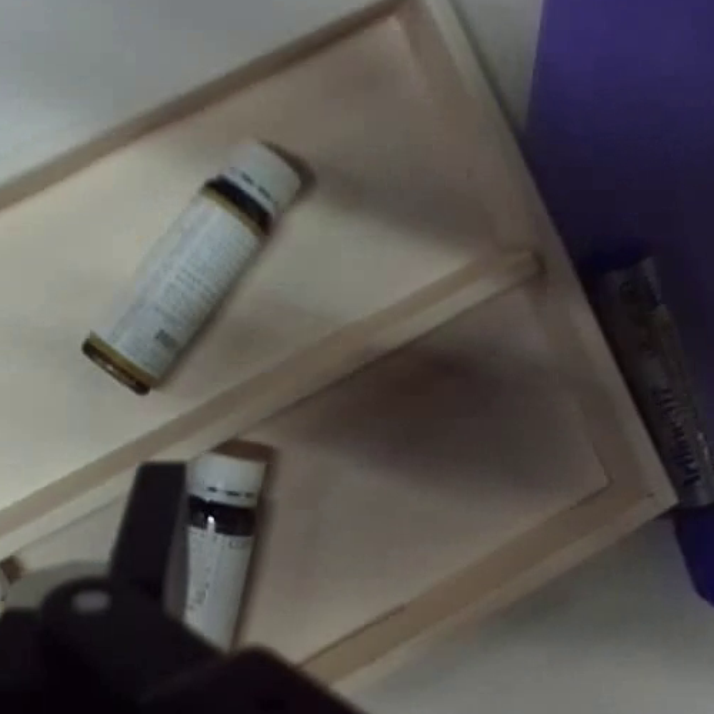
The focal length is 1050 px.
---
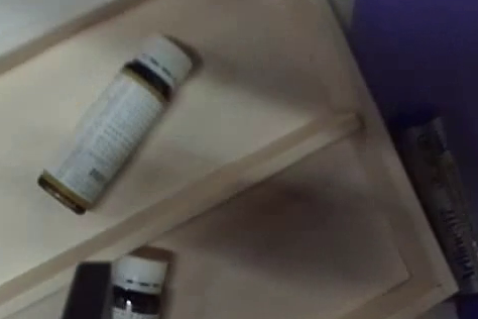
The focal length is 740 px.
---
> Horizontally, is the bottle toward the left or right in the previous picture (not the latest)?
Left.
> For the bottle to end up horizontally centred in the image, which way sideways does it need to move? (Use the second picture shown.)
Right.
